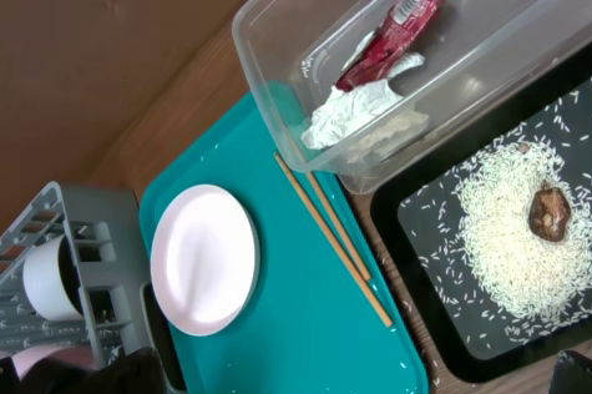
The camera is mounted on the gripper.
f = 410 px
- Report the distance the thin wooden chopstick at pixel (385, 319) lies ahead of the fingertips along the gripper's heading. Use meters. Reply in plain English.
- Measured along the approach axis, the fingertips are short of the thin wooden chopstick at pixel (385, 319) by 0.25 meters.
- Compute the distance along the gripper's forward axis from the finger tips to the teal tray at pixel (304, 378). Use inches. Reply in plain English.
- Ignoring sideways offset, the teal tray at pixel (304, 378) is ahead of the fingertips along the gripper's pointing direction by 10 inches.
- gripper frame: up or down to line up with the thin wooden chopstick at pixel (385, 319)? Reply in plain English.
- In the gripper frame, the vertical direction toward the thin wooden chopstick at pixel (385, 319) is down.
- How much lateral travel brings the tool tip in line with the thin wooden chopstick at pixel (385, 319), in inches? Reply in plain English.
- Relative to the jaws, the side-to-side position of the thin wooden chopstick at pixel (385, 319) is 1 inch to the right.
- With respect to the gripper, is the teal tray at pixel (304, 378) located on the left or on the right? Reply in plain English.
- Relative to the gripper, the teal tray at pixel (304, 378) is on the left.
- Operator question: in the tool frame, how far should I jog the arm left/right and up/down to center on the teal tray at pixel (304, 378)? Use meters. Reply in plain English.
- To line the gripper up with the teal tray at pixel (304, 378) in its own frame, it should move 0.06 meters to the left and 0.26 meters down.
